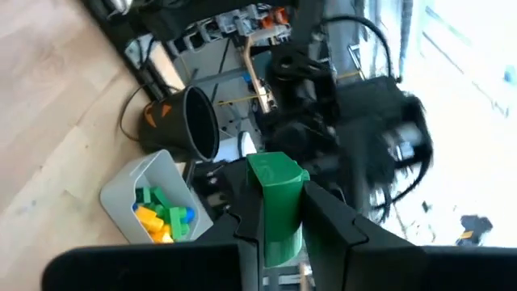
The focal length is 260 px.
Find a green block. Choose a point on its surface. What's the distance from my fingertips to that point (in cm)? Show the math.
Where the fingertips would meet: pixel (285, 191), depth ≈ 10.9 cm
Green block: pixel (277, 192), depth ≈ 9.1 cm
Ahead = object depth - fingertip depth = 9.1 - 10.9 = -1.8 cm
Right of the fingertips ≈ -0.4 cm
Down from the fingertips ≈ -0.3 cm
Total distance = sqrt(ahead^2 + right^2 + down^2) = sqrt((-1.8)^2 + (-0.4)^2 + (-0.3)^2) = 1.9 cm
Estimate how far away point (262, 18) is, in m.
2.05
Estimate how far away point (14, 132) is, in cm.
34.3
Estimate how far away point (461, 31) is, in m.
3.47
